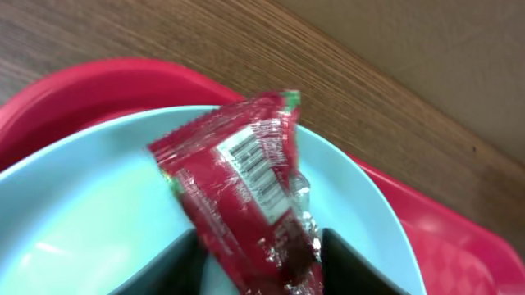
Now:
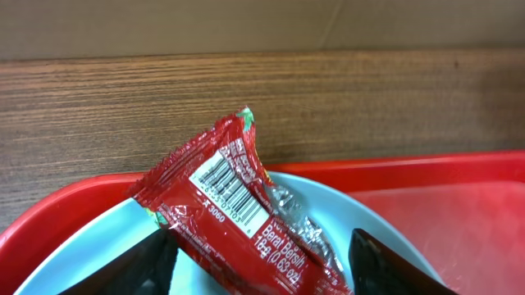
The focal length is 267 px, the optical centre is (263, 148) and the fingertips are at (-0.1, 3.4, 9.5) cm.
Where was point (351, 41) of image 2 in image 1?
[418, 85]
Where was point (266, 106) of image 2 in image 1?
[335, 97]
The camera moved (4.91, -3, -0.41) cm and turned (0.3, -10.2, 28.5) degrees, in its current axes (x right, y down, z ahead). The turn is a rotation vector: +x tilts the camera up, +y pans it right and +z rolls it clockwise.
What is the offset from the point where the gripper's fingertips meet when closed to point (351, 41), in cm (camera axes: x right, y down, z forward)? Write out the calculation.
In image 1: (418, 85)
Lens distortion: small
With the camera's turn undone = (418, 85) rotated by (-0.3, 10.2, -28.5) degrees = (430, -7)
Parallax in x = 430 - 351 = 79 px
Pixels from centre = 430 - 263 = 167 px
Depth = (focal length * move right - pixels from centre * move ahead) / parallax = (267 * 4.91 - 167 * (-0.41)) / 79 = (1310.97 - (-68.47)) / 79 = 1379.44 / 79 = 17.5 cm
Right of the camera = (x - centre x) * depth / focal length = (351 - 263) * 17.5 / 267 = 5.8 cm
Down from the camera = (y - centre y) * depth / focal length = (41 - 148) * 17.5 / 267 = -7.0 cm
Offset = (right, down, depth) - fingertips = (5.8, -7.0, 17.5) - (-0.1, 3.4, 9.5) = (5.9, -10.4, 8.0) cm
Between the fingers? no
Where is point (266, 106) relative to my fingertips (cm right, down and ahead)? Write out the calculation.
In image 1: (335, 97)
Lens distortion: small
With the camera's turn undone = (335, 97) rotated by (-0.3, 10.2, -28.5) degrees = (351, 54)
Parallax in x = 351 - 266 = 85 px
Pixels from centre = 351 - 263 = 88 px
Depth = (focal length * move right - pixels from centre * move ahead) / parallax = (267 * 4.91 - 88 * (-0.41)) / 85 = (1310.97 - (-36.08)) / 85 = 1347.05 / 85 = 15.8 cm
Right of the camera = (x - centre x) * depth / focal length = (266 - 263) * 15.8 / 267 = 0.2 cm
Down from the camera = (y - centre y) * depth / focal length = (106 - 148) * 15.8 / 267 = -2.5 cm
Offset = (right, down, depth) - fingertips = (0.2, -2.5, 15.8) - (-0.1, 3.4, 9.5) = (0.3, -5.9, 6.3) cm
Between the fingers? no
